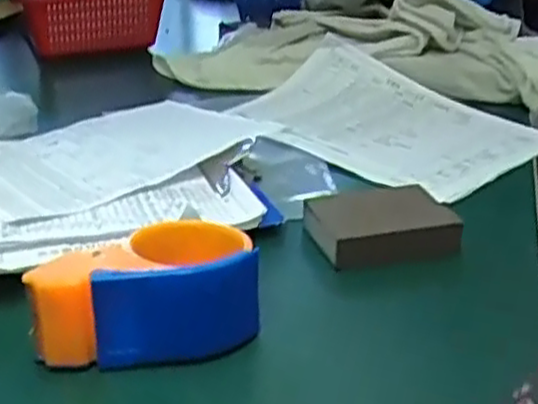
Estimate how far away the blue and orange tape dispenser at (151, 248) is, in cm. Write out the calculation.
Endpoints: (33, 334), (248, 236)
Real span ≈ 14.3 cm
Apparent span = √((248 - 33)² + (334 - 236)²) = 236 px
Focal length ≈ 750 px
Distance = focal length · real span / apparent span = 750 · 14.3 / 236 = 45.4 cm
